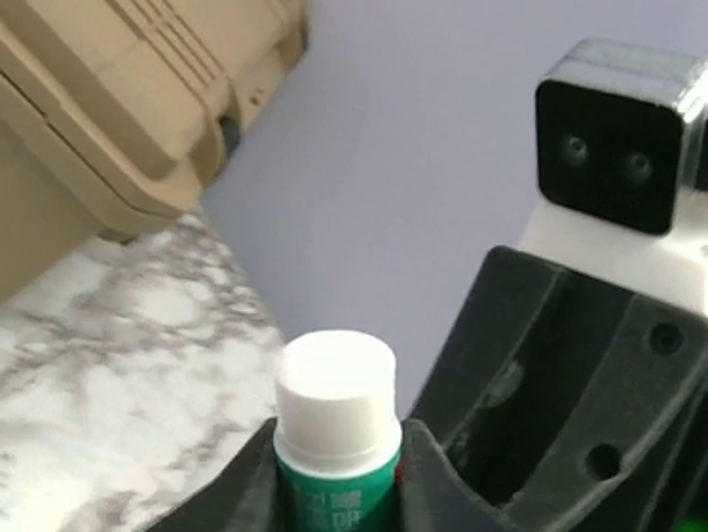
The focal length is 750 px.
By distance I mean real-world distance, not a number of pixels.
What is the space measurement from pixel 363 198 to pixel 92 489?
16.41 inches

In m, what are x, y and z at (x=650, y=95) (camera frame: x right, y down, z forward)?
(0.071, -0.040, 0.179)

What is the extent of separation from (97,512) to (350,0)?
536 millimetres

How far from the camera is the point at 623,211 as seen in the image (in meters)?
0.20

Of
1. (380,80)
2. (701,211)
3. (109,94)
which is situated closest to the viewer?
(701,211)

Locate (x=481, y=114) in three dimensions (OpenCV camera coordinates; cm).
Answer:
(12.5, -14.6, 74.1)

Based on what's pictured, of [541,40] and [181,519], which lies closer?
[181,519]

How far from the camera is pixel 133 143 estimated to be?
413 millimetres

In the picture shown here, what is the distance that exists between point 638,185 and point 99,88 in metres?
0.30

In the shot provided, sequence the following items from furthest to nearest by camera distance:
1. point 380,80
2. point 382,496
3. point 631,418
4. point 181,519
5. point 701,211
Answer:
point 380,80 > point 701,211 > point 631,418 > point 382,496 > point 181,519

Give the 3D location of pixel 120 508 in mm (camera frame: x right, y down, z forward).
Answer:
(-167, 173, 522)

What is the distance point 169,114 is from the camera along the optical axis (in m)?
0.42

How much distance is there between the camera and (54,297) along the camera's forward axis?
1.916ft

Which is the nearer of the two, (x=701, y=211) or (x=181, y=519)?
(x=181, y=519)

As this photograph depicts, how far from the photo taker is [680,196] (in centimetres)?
18.9

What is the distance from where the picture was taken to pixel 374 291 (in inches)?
32.22

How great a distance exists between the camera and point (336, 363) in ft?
0.36

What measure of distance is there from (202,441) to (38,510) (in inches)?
6.80

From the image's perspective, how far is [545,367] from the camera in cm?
18.8

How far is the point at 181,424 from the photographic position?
619mm

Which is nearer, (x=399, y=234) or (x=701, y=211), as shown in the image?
(x=701, y=211)

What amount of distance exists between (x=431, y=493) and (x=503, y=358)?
86mm

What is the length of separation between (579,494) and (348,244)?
67.2 centimetres
